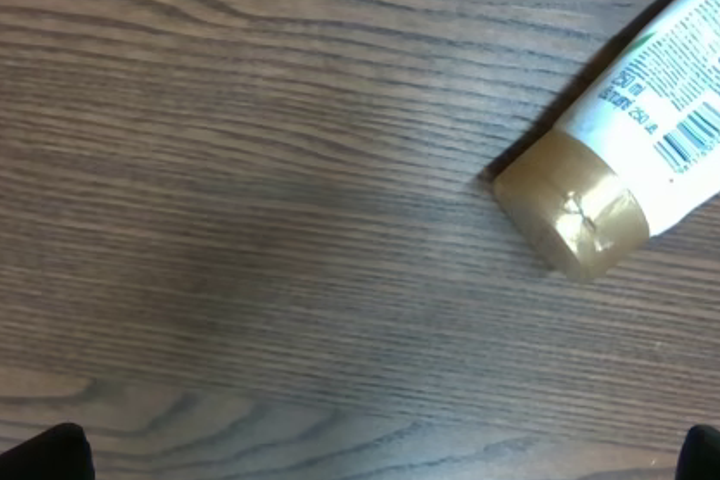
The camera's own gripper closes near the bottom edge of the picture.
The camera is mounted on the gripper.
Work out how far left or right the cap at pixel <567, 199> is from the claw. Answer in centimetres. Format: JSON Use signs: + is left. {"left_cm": -5.8}
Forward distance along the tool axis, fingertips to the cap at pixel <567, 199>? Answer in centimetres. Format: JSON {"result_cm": 8.8}
